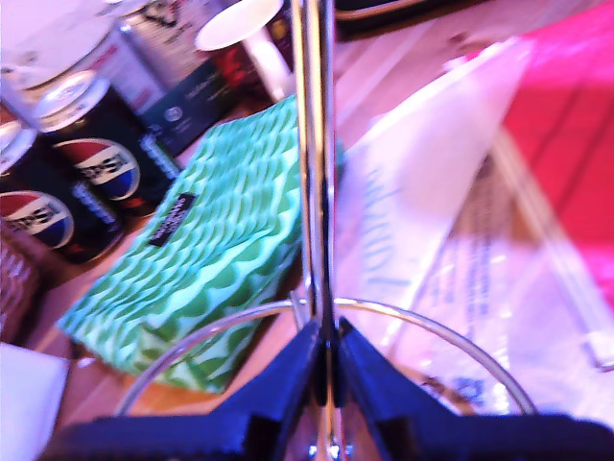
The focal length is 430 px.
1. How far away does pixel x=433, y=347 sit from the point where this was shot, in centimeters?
Approximately 21.2 cm.
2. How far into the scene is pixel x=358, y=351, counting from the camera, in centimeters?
That's 10.6 cm.
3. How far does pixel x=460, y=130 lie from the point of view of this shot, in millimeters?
It's about 294 mm away.
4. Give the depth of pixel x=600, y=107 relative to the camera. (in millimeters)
Its depth is about 260 mm.
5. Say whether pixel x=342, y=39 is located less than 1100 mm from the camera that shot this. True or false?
true
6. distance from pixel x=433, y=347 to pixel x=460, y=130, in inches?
6.1 in or so.
